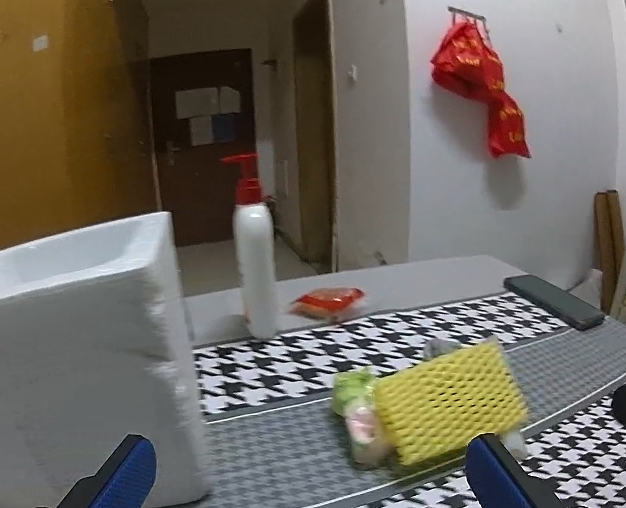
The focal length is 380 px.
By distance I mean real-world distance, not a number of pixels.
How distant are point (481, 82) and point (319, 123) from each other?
1646mm

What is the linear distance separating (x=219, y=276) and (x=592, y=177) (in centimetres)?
269.9

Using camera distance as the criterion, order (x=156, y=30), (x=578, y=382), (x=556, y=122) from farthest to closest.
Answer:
(x=156, y=30) → (x=556, y=122) → (x=578, y=382)

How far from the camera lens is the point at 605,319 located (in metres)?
0.417

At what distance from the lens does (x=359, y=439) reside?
0.225 m

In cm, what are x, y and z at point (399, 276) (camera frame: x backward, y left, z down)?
(-58.0, -13.6, 3.4)

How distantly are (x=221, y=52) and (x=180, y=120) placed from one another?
0.834 m

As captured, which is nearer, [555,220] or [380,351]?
[380,351]

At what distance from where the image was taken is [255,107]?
12.007ft

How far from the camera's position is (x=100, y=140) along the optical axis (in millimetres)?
1601

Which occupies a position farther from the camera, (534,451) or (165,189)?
(165,189)

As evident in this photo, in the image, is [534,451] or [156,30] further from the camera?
[156,30]

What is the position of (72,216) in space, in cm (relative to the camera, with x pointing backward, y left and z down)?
(-118.8, 88.6, -18.1)

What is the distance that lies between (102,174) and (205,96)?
2.234m

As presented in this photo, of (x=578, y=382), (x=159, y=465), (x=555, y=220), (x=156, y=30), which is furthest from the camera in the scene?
(x=156, y=30)

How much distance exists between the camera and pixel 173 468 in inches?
7.20

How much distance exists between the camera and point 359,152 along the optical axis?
1845 millimetres

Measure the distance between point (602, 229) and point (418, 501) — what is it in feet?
7.700

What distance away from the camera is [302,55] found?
2.598 meters

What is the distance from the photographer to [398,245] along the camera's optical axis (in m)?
1.576

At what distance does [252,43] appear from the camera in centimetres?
346.2

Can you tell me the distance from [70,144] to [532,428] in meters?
1.556

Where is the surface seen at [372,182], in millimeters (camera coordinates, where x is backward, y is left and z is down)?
(-1751, -280, -345)
